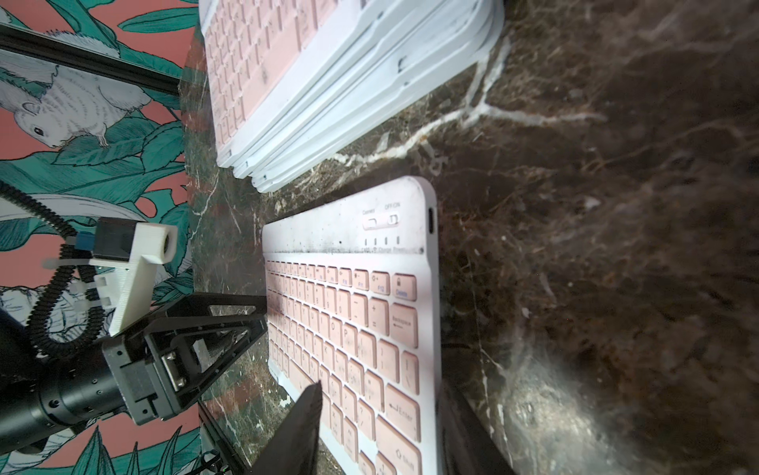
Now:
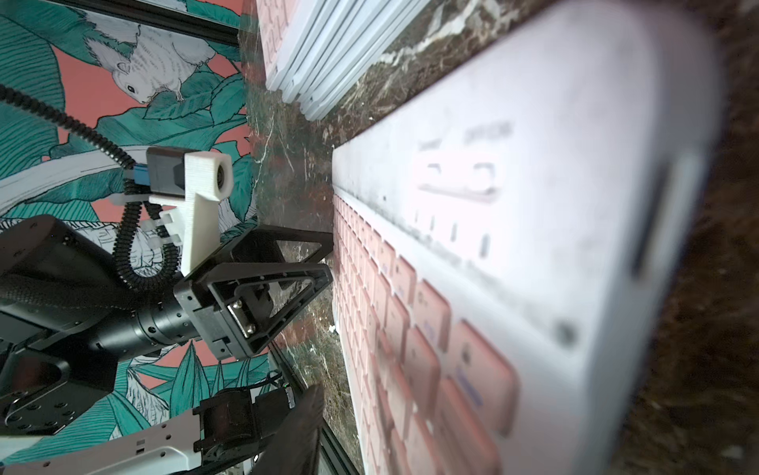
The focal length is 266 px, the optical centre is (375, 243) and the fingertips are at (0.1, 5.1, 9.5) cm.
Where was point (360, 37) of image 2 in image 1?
[316, 141]
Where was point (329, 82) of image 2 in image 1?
[284, 167]
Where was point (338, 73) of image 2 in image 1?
[294, 162]
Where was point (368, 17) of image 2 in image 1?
[324, 129]
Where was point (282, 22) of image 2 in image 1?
[239, 115]
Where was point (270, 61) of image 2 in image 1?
[223, 142]
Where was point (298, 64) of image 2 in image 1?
[253, 151]
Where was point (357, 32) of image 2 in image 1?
[314, 138]
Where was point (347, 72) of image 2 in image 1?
[303, 162]
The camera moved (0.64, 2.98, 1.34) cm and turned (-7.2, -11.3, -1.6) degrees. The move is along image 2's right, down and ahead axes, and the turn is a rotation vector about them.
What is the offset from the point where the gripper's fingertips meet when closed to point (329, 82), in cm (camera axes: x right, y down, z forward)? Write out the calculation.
Same point in image 1: (284, 167)
Lens distortion: small, but non-square pixels can throw off triangulation
Depth ≈ 21.0 cm
Right of the camera ≈ -3.6 cm
Down from the camera ≈ -11.9 cm
Offset = (right, down, depth) − fingertips = (-3.6, -11.9, 21.0) − (0.1, 5.1, 9.5) = (-3.7, -17.0, 11.5) cm
Would closing now pinch that exact spot? no
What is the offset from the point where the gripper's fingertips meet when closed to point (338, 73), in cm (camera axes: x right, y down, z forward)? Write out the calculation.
Same point in image 1: (294, 162)
Lens distortion: small, but non-square pixels can throw off triangulation
Depth ≈ 19.6 cm
Right of the camera ≈ -2.7 cm
Down from the camera ≈ -11.7 cm
Offset = (right, down, depth) − fingertips = (-2.7, -11.7, 19.6) − (0.1, 5.1, 9.5) = (-2.8, -16.8, 10.1) cm
Would closing now pinch that exact spot? no
